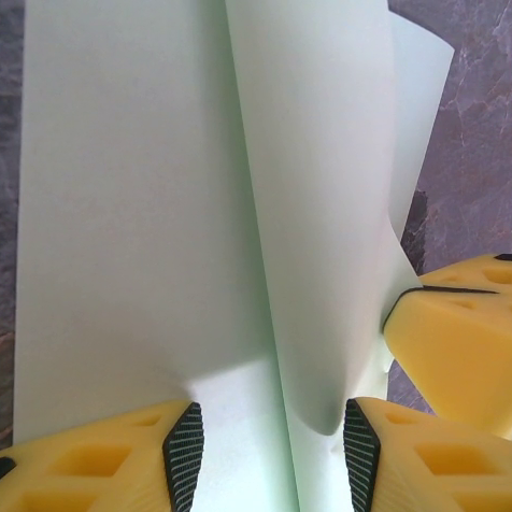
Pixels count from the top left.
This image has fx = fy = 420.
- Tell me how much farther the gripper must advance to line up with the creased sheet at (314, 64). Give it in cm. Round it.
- Roughly 2 cm.
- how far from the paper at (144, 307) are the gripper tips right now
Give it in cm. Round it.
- I'd put it at 4 cm.
